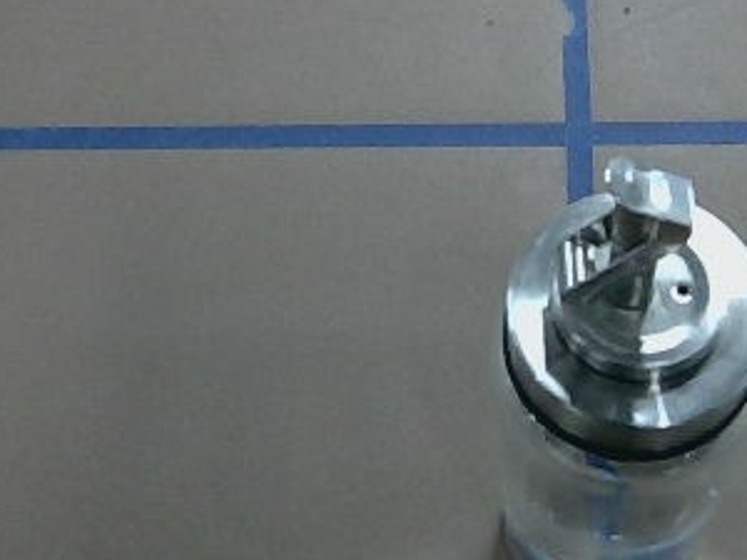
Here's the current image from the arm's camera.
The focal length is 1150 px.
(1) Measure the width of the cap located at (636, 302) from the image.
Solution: around 54mm
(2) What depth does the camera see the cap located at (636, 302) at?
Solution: around 215mm
